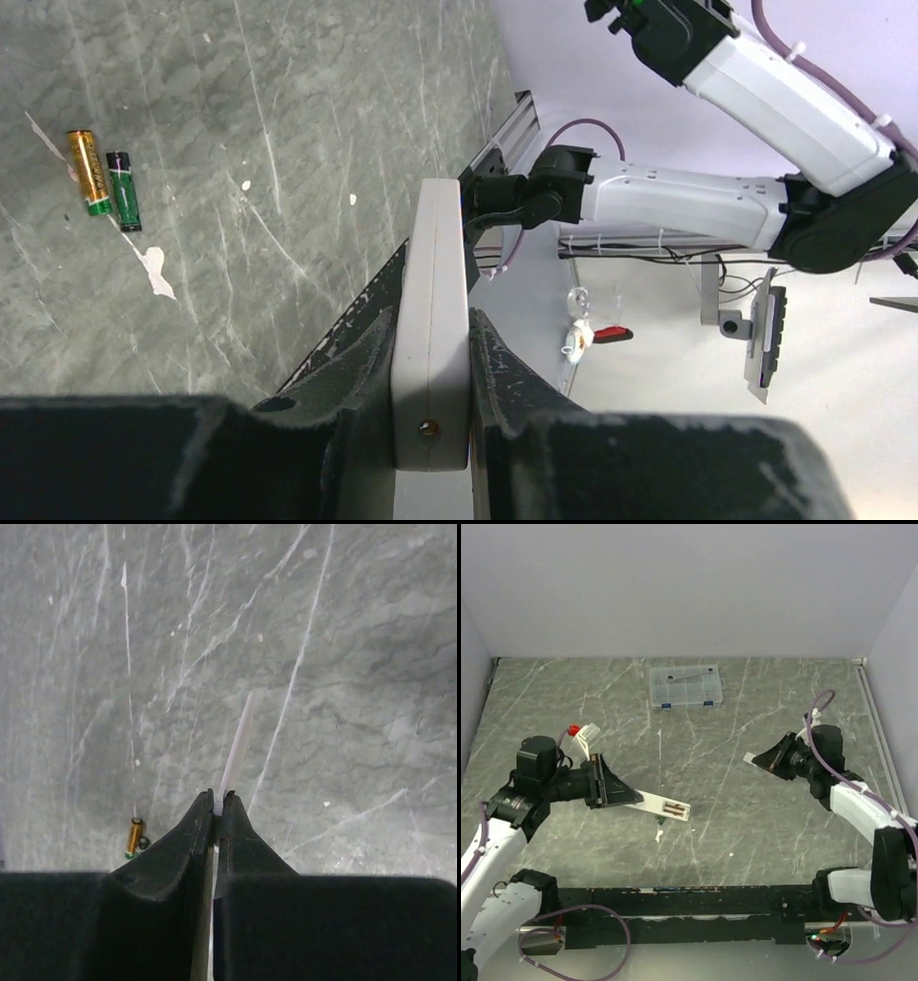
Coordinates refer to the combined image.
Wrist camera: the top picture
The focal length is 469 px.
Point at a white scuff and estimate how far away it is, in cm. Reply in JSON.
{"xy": [157, 271], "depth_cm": 27.0}
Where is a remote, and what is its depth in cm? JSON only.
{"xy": [433, 282], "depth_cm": 14.0}
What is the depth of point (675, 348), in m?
1.22
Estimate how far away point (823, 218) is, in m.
0.42
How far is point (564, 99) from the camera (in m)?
0.78
